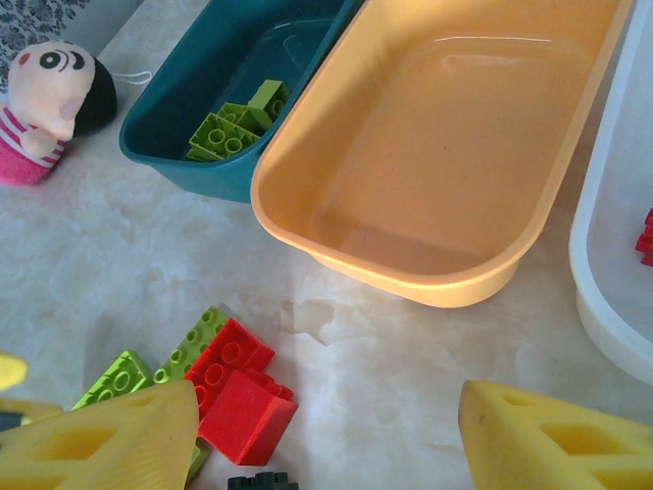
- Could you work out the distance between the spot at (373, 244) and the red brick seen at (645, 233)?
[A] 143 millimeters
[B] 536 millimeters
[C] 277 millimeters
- A
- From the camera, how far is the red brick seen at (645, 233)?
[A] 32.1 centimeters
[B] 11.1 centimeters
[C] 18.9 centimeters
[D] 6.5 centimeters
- C
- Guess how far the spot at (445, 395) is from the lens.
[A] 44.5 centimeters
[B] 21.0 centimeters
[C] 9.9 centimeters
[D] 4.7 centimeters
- B
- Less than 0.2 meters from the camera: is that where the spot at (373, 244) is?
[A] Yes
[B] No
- B
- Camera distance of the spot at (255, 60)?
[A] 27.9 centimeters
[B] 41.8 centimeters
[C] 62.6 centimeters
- B
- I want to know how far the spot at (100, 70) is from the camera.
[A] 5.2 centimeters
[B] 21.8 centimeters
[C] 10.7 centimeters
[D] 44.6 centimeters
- D
